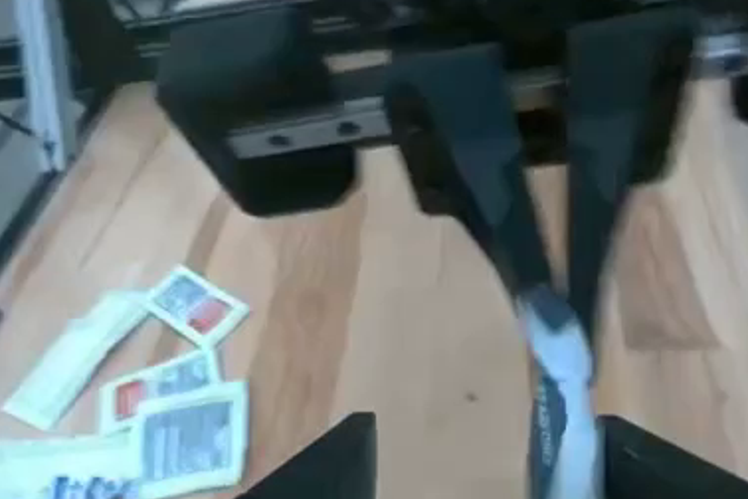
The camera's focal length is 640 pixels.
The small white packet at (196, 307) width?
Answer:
3.0 cm
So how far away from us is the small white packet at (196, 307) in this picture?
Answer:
33.9 cm
